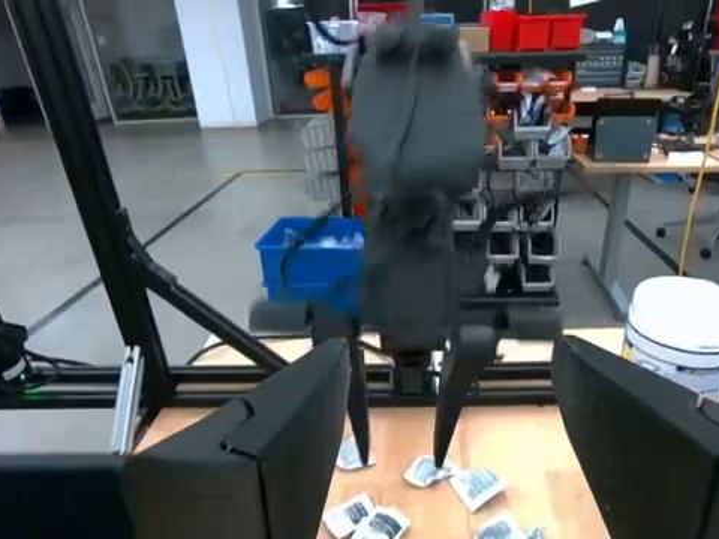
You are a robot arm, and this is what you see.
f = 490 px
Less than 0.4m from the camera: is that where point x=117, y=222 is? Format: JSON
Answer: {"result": false}
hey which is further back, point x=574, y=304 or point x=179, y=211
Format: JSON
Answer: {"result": "point x=179, y=211"}
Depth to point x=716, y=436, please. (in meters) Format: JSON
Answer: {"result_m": 0.06}
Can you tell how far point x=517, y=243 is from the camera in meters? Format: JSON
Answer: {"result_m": 2.35}
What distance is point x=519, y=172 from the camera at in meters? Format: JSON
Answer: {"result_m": 2.25}
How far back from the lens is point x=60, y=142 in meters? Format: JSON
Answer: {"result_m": 0.55}
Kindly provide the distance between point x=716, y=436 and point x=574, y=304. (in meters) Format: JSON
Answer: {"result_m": 2.65}
